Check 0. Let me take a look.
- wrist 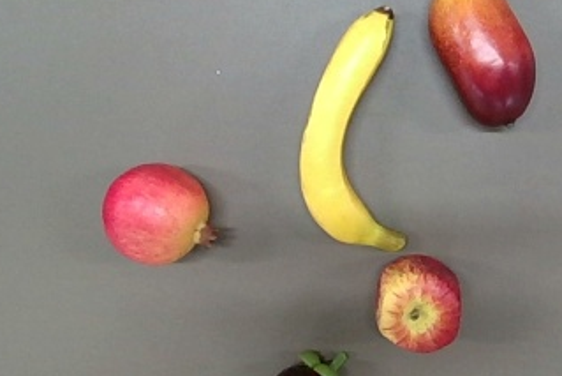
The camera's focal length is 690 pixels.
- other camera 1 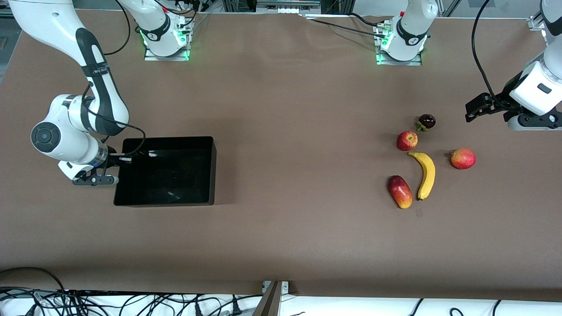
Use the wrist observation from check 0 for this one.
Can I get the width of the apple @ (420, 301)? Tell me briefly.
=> Maybe 6.3 cm.
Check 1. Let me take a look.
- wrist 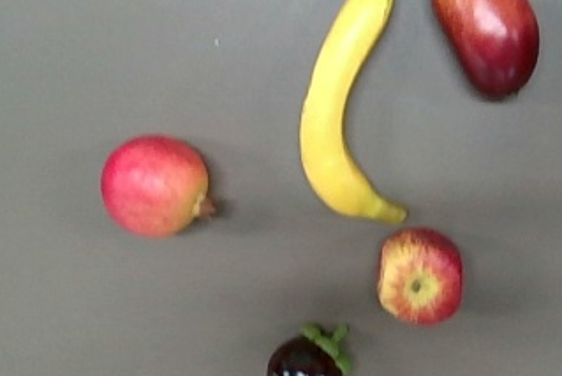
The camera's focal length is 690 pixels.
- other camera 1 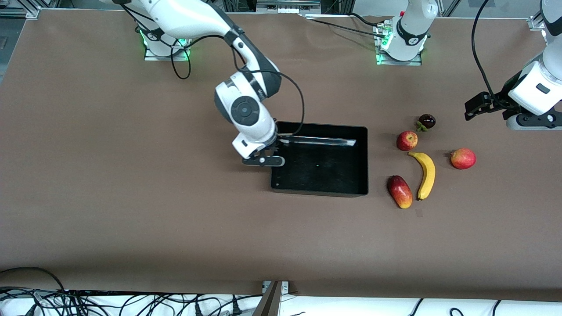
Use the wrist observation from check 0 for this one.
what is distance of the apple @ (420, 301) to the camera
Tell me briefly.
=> 50.9 cm, roughly.
